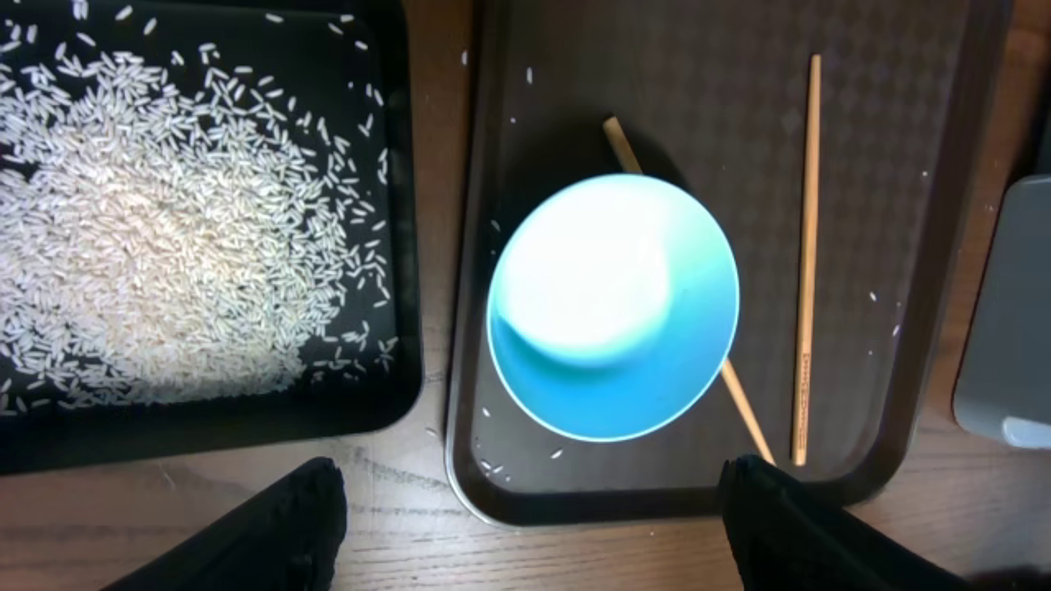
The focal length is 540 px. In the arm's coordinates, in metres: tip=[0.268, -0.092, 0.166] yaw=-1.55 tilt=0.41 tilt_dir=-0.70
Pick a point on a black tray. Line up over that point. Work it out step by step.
Black tray: pixel (687, 66)
Going straight down, the gripper lands at: (429, 311)
Gap right in the picture ≈ 0.131 m
Gap up in the picture ≈ 0.123 m
Picture right, in the arm's axes = (cos(yaw), sin(yaw)) = (cos(-1.55), sin(-1.55)) = (0.021, -1.000)
Picture up, in the arm's axes = (-sin(yaw), cos(yaw)) = (1.000, 0.021)
Move = gap right × picture right + gap up × picture up = 0.131 × (0.021, -1.000) + 0.123 × (1.000, 0.021) = (0.126, -0.128) m
Goal = tip + move = (0.268, -0.092) + (0.126, -0.128) = (0.394, -0.220) m
Distance to move = √(0.126² + (-0.128)²) = 0.180 m
Already lined up (within 0.02 m)? 0.180 ≥ 0.02, so no
